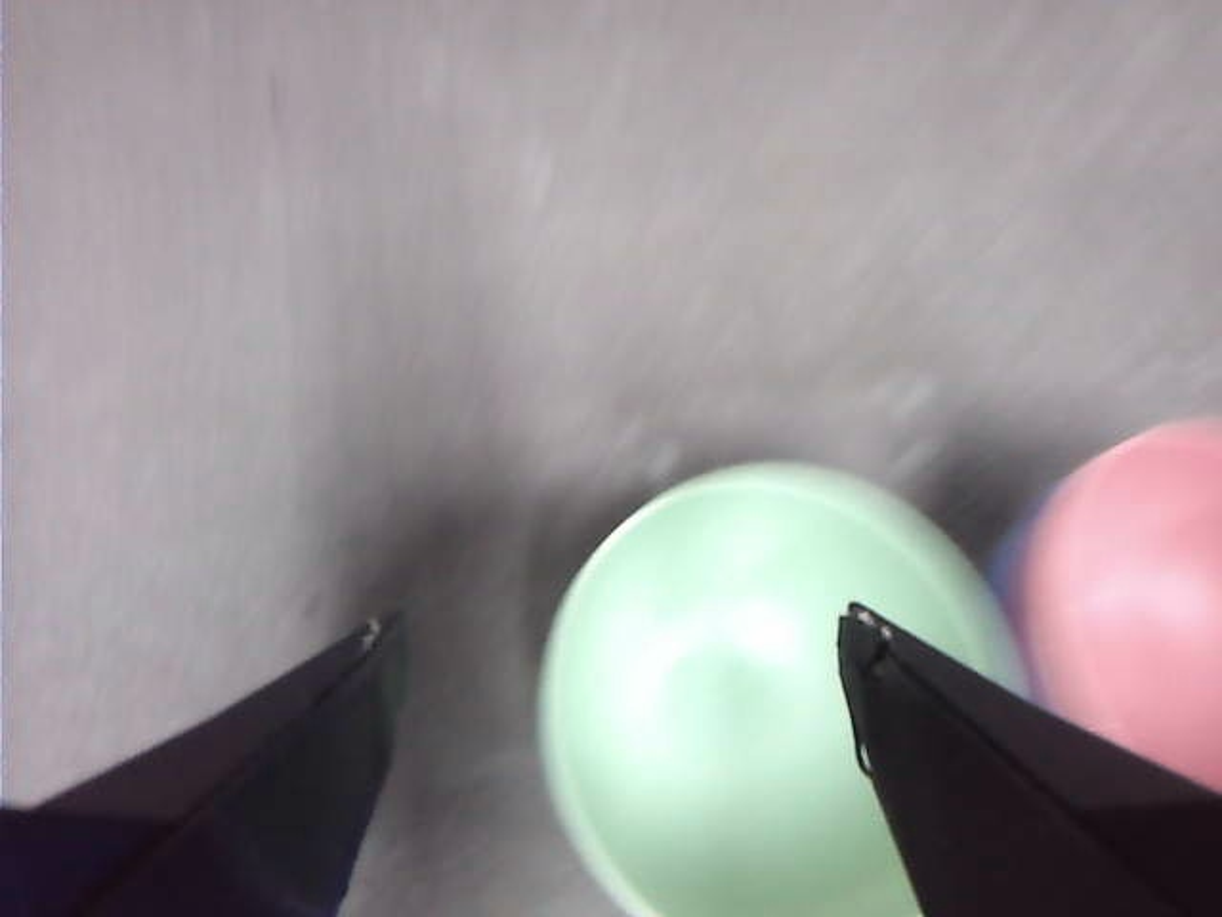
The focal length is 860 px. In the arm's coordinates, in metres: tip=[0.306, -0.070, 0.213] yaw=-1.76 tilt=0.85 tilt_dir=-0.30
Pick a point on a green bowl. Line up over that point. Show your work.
Green bowl: pixel (745, 679)
Spot straight below the gripper: (568, 769)
Offset right in the picture ≈ 0.070 m
Offset up in the picture ≈ 0.042 m
Picture right, in the arm's axes = (cos(yaw), sin(yaw)) = (cos(-1.76), sin(-1.76)) = (-0.188, -0.982)
Picture up, in the arm's axes = (-sin(yaw), cos(yaw)) = (0.982, -0.188)
Move = offset right × picture right + offset up × picture up = 0.070 × (-0.188, -0.982) + 0.042 × (0.982, -0.188) = (0.028, -0.077) m
Goal = tip + move = (0.306, -0.070) + (0.028, -0.077) = (0.334, -0.147) m
Distance to move = √(0.028² + (-0.077)²) = 0.082 m
Already lined up (within 0.02 m)? 0.082 ≥ 0.02, so no
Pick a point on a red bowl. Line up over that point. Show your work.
Red bowl: pixel (1129, 583)
Spot straight below the gripper: (568, 769)
Offset right in the picture ≈ 0.206 m
Offset up in the picture ≈ 0.071 m
Picture right, in the arm's axes = (cos(yaw), sin(yaw)) = (cos(-1.76), sin(-1.76)) = (-0.188, -0.982)
Picture up, in the arm's axes = (-sin(yaw), cos(yaw)) = (0.982, -0.188)
Move = offset right × picture right + offset up × picture up = 0.206 × (-0.188, -0.982) + 0.071 × (0.982, -0.188) = (0.031, -0.216) m
Goal = tip + move = (0.306, -0.070) + (0.031, -0.216) = (0.337, -0.286) m
Distance to move = √(0.031² + (-0.216)²) = 0.218 m
Already lined up (within 0.02 m)? 0.218 ≥ 0.02, so no
